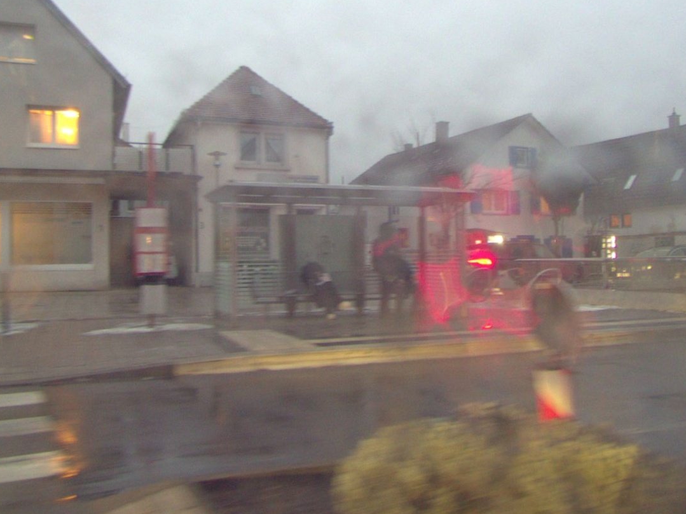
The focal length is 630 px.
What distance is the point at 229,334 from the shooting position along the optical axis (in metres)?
8.97

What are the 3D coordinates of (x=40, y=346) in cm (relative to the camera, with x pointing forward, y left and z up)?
(812, 403, -115)

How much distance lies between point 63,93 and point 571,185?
74.7ft

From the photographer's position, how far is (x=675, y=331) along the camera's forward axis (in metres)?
10.5

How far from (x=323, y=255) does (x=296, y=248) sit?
0.60 meters

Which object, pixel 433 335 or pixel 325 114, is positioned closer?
pixel 433 335

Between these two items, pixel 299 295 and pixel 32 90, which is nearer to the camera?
pixel 299 295

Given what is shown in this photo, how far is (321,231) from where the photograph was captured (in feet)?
41.6

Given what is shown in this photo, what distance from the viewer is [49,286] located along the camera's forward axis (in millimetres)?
21217

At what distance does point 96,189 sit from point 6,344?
1457cm

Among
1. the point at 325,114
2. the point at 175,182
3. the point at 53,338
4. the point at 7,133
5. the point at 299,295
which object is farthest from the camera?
the point at 325,114

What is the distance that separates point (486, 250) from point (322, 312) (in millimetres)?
9471

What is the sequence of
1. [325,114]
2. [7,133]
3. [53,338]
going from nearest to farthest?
[53,338]
[7,133]
[325,114]

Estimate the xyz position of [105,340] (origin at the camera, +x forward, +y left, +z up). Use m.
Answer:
(8.49, 3.28, -1.11)

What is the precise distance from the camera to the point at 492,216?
31605mm

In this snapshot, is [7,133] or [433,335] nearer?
[433,335]

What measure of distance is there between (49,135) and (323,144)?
10735mm

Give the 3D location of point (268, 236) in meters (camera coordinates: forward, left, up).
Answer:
(25.30, 3.06, 0.81)

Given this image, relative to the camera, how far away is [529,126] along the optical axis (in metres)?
32.7

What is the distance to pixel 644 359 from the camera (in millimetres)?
8174

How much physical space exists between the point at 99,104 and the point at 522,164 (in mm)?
20772

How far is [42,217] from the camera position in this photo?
21.2 m

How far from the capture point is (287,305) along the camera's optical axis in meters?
12.3
